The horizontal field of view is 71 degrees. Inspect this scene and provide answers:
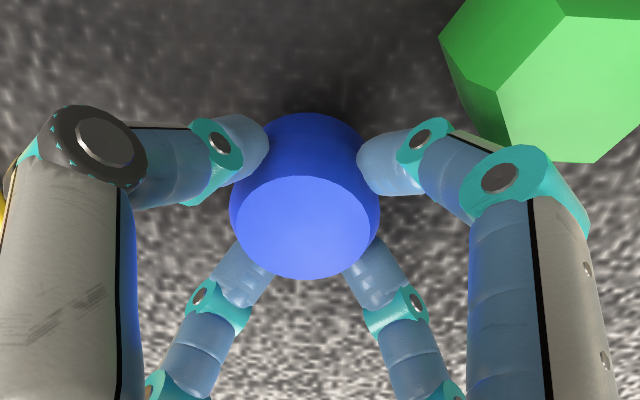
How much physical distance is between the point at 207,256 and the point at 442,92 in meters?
0.095

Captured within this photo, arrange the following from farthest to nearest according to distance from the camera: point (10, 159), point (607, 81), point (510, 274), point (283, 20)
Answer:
point (10, 159)
point (283, 20)
point (607, 81)
point (510, 274)

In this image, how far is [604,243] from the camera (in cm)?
15.1

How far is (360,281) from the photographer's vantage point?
12.5 centimetres

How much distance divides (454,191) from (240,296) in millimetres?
71

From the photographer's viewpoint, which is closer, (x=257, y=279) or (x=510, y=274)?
(x=510, y=274)

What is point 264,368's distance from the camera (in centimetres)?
19.5

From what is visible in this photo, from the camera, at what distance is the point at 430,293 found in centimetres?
16.6

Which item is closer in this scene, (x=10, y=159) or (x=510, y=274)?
(x=510, y=274)

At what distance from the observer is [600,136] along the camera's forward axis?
88 millimetres

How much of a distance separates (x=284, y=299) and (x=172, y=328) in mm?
50

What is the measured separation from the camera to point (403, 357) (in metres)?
0.115

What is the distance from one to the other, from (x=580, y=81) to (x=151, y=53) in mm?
99

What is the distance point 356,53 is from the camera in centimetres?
11.6

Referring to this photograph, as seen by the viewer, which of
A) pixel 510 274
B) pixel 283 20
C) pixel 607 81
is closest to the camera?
pixel 510 274

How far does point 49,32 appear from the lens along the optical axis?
0.115 m

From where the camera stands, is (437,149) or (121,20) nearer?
(437,149)

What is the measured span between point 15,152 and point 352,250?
106 mm

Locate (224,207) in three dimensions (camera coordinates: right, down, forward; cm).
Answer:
(-3.1, 0.2, 14.6)

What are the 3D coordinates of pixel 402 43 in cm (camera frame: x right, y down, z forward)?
(2.1, -4.0, 11.4)

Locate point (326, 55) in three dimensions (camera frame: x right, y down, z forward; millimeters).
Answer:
(2, -37, 116)

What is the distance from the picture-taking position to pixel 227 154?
92 millimetres

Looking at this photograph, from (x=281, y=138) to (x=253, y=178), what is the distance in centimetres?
1.4
